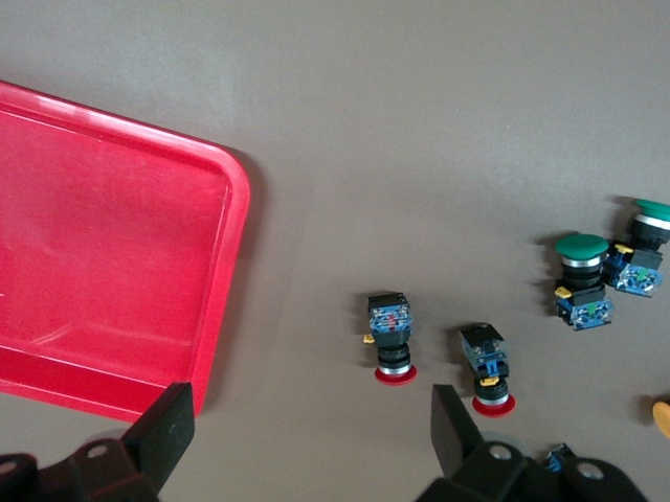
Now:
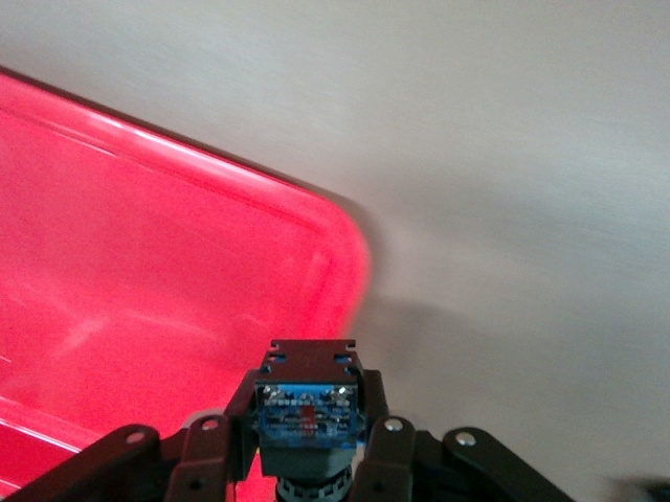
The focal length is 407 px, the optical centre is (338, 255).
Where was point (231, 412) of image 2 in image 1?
on the gripper
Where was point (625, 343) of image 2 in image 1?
[434, 232]
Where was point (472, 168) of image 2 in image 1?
[317, 123]
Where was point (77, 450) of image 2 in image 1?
[66, 360]
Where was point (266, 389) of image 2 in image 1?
moved
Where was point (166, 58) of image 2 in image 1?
[107, 63]
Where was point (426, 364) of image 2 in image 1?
[308, 261]
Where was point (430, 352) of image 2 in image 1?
[310, 252]
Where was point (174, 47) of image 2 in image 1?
[111, 56]
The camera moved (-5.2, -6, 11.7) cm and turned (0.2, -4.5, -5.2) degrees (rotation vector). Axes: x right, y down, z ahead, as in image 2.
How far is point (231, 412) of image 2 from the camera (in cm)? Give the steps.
In image 1: it moves with the camera, so can't triangulate
Depth ≈ 12.6 cm
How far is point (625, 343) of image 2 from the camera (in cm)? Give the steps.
In image 1: (434, 232)
Lens distortion: small
Corrected for the turn = (434, 232) rotated by (-0.2, 4.5, 5.2) degrees = (470, 243)
Parallax in x = 470 − 625 = -155 px
Pixels from centre = 470 − 338 = 132 px
Depth = (focal length × move right − pixels from centre × move ahead) ÷ parallax = (407 × (-5.2) − 132 × 11.7) ÷ (-155) = (-2116.4 − 1544.4) ÷ (-155) = -3660.8 ÷ (-155) = 23.6 cm
